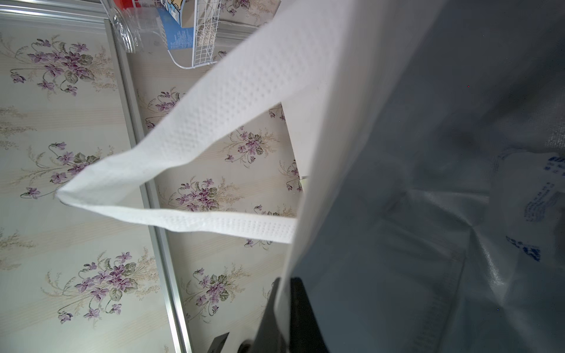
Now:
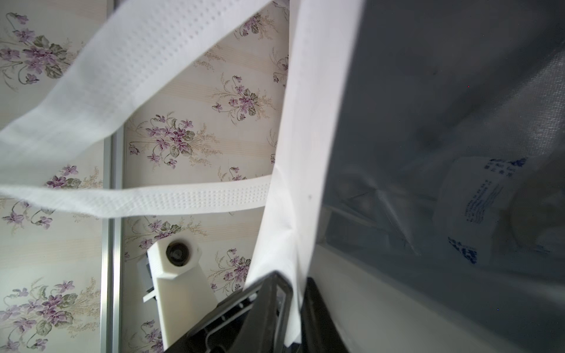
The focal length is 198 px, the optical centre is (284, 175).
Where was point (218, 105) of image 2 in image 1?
[229, 156]
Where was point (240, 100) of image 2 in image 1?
[247, 144]
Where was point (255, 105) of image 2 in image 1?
[261, 144]
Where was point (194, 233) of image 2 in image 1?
[239, 277]
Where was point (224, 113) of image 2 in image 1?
[236, 161]
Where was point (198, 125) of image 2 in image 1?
[218, 179]
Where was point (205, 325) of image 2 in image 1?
moved
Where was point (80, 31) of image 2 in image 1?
[107, 138]
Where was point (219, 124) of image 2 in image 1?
[235, 172]
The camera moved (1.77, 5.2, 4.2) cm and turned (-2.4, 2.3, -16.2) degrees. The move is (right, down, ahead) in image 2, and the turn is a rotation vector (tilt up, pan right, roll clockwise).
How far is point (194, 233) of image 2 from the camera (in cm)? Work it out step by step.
Same point in image 1: (239, 277)
Lens distortion: small, but non-square pixels can throw off triangulation
Depth ≈ 49.6 cm
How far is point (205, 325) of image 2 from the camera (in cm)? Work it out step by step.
Same point in image 1: it moved, so can't triangulate
Depth ≈ 12.1 cm
